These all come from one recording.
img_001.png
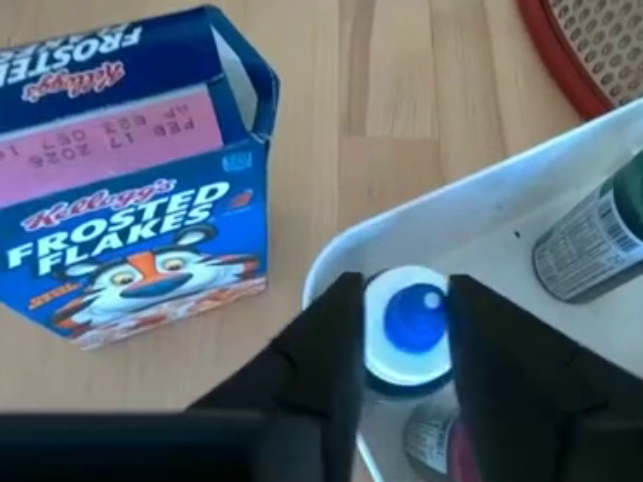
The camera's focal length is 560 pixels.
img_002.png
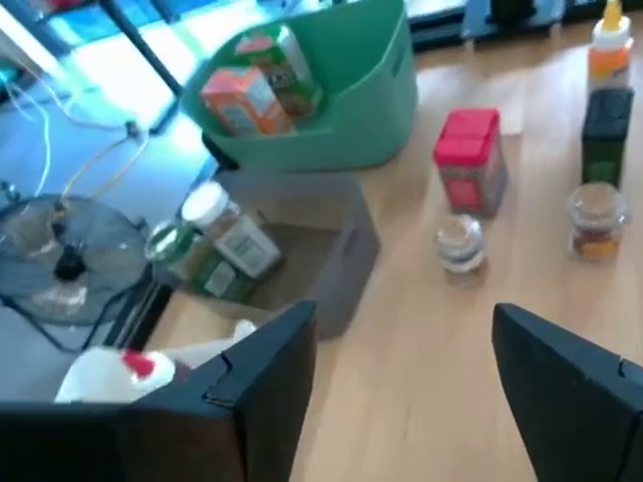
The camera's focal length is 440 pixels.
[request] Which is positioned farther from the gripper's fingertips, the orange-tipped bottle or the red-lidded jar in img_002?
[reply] orange-tipped bottle
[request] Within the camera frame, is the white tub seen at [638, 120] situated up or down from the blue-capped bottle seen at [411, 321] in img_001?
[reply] up
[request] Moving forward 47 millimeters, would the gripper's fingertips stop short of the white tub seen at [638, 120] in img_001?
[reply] Yes
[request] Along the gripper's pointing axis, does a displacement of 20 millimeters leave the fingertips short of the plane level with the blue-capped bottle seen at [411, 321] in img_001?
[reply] No
